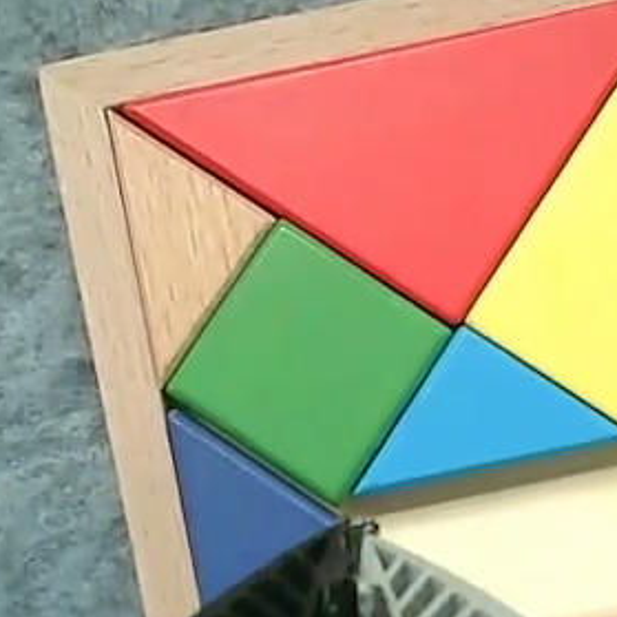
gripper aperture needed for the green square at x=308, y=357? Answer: 0.036 metres.
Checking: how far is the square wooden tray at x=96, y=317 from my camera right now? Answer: 0.170 metres.
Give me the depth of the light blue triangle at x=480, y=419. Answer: 0.167 metres.
